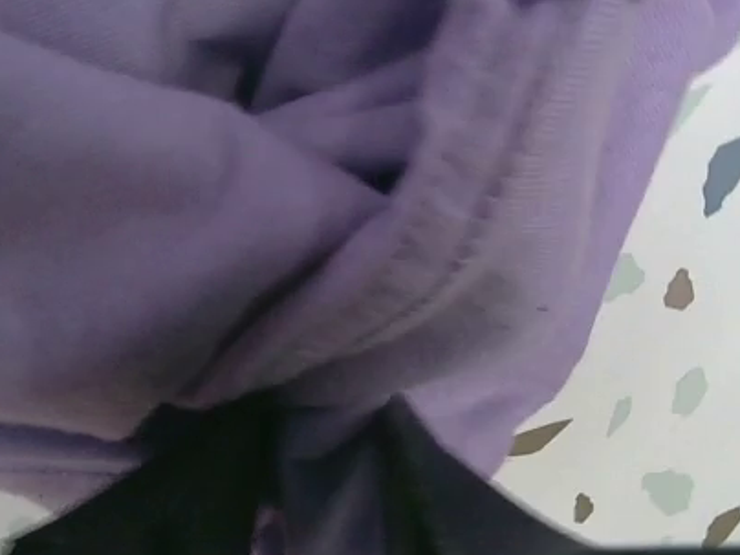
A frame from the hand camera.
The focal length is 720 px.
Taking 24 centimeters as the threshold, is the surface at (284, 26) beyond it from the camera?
No.
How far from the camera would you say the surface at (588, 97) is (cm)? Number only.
11.8
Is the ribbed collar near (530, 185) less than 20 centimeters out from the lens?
Yes.
